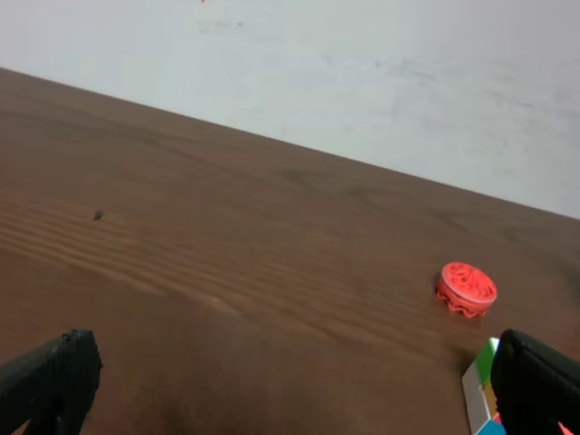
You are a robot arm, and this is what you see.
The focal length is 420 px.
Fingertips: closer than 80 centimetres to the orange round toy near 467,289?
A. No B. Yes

B. Yes

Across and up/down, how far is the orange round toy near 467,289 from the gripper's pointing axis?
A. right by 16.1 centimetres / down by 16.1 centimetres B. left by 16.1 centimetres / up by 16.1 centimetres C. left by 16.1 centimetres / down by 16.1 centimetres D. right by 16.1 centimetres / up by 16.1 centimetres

A. right by 16.1 centimetres / down by 16.1 centimetres

